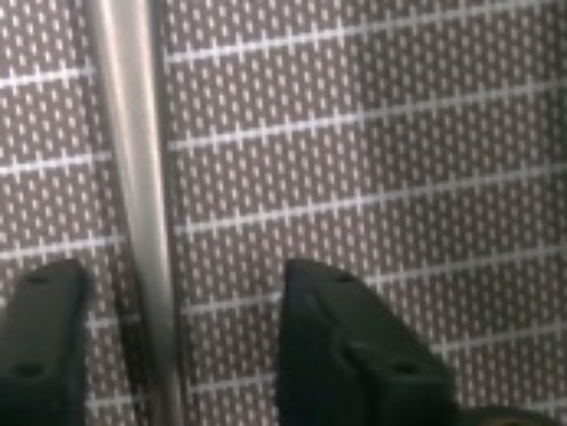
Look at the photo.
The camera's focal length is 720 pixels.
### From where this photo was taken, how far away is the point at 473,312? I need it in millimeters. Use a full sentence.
By my estimate, the point at 473,312 is 122 mm from the camera.

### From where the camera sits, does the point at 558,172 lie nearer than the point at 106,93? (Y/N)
N

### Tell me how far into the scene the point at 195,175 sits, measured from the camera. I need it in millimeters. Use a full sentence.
In camera coordinates, the point at 195,175 has a depth of 109 mm.

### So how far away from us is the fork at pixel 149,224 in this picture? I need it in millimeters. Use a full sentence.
Relative to the camera, the fork at pixel 149,224 sits at a depth of 103 mm.

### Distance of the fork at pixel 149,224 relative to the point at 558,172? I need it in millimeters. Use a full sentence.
The point at 558,172 and the fork at pixel 149,224 sit about 64 mm from each other.

